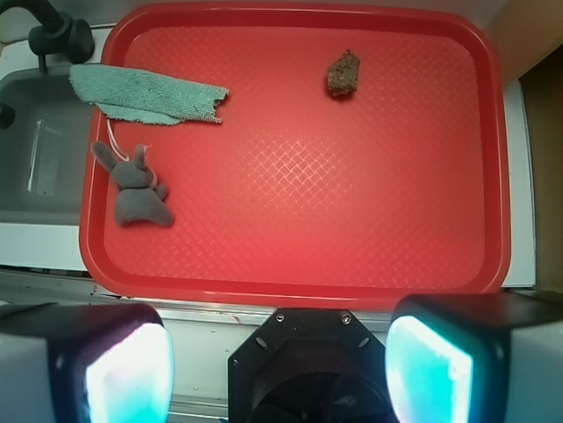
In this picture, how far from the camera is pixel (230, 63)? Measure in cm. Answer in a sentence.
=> From the viewpoint of this photo, pixel (230, 63) is 30.4 centimetres away.
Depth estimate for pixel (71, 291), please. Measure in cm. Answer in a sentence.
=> Seen from the camera, pixel (71, 291) lies at a depth of 28.1 centimetres.
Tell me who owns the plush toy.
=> The photo can't tell me who owns the plush toy.
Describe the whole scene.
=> A red tray with a textured surface lies across a pale counter, partly over a grey sink with a dark faucet at the left. On the tray are a folded teal cloth, a grey plush bunny with a string loop, and a small rough brown lump. Dark gripper parts with bright, glowing blue-white areas show along the bottom edge.
